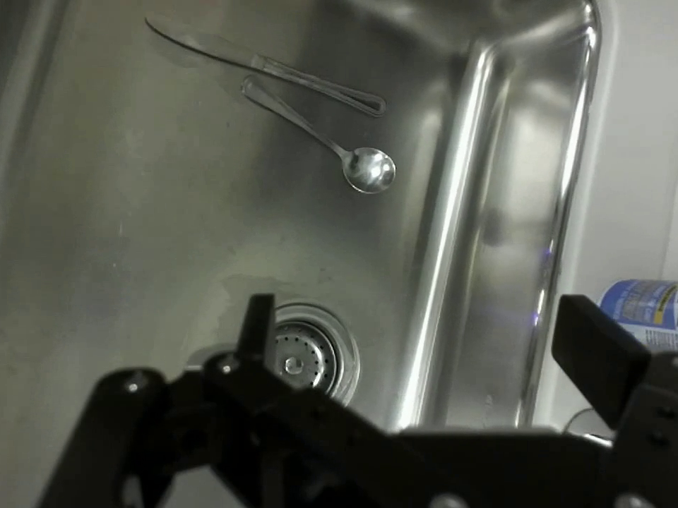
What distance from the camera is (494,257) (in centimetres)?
46.5

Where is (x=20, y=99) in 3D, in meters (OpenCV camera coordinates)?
(-0.231, -0.112, 0.367)

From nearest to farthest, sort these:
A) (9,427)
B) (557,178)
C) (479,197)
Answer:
(9,427) → (557,178) → (479,197)

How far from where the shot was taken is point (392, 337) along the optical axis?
494 mm

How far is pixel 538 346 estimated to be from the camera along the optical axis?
398 mm

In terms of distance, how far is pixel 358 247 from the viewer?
19.06 inches

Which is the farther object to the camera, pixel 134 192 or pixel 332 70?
pixel 332 70

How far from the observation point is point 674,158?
476 mm

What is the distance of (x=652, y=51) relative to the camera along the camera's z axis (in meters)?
0.47

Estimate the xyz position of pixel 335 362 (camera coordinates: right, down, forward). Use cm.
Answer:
(-0.3, 10.0, 47.8)

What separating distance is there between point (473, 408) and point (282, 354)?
169 mm

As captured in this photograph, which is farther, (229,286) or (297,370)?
(297,370)

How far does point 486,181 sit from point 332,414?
44.4 centimetres

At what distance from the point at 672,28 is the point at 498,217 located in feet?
0.76

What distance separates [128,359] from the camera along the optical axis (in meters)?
0.40

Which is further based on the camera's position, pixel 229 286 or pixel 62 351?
pixel 229 286

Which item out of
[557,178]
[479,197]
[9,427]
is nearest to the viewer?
[9,427]

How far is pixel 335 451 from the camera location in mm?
82

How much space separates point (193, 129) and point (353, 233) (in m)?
0.17

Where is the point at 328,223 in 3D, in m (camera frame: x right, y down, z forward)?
(-0.010, -0.028, 0.472)

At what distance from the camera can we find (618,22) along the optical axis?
45.7cm

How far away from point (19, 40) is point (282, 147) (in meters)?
0.21

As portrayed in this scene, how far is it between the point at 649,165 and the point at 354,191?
0.26 m
